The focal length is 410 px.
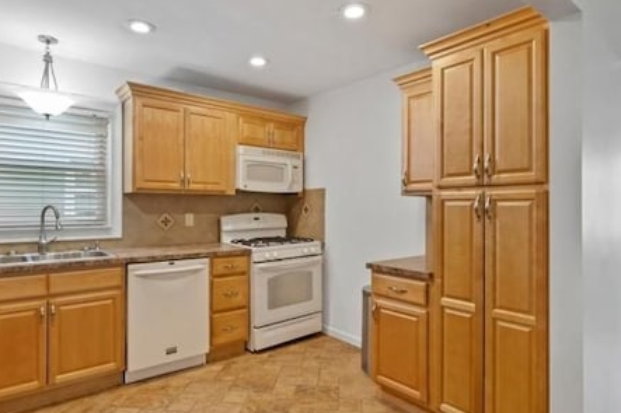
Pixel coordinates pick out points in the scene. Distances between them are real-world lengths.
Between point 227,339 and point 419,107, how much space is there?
2.38 metres

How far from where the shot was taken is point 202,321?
10.6 feet

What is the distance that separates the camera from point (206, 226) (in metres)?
3.94

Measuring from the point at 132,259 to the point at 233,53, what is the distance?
171 cm

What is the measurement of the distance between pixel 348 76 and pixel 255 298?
2138 millimetres

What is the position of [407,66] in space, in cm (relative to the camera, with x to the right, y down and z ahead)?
(79, -114, 338)

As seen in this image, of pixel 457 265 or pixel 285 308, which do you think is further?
pixel 285 308

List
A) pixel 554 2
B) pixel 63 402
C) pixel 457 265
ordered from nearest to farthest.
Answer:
1. pixel 554 2
2. pixel 457 265
3. pixel 63 402

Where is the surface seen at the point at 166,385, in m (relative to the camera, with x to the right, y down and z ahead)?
(-1.05, 1.31, 2.89)

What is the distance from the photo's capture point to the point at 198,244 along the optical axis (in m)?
3.83

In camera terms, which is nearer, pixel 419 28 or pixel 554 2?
pixel 554 2

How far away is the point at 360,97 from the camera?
378 cm

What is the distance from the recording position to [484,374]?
202 cm

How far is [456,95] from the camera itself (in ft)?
7.25

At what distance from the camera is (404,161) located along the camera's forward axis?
9.11ft

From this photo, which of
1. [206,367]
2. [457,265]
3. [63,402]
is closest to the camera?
[457,265]

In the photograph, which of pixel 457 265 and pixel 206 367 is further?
pixel 206 367

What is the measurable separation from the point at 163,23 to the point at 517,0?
212 centimetres

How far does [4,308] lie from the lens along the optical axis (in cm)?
237

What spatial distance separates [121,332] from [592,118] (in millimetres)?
3036

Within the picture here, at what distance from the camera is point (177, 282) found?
309 centimetres

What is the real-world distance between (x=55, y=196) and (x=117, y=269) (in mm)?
903

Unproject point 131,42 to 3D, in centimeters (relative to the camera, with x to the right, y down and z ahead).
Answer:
(-128, -116, 295)
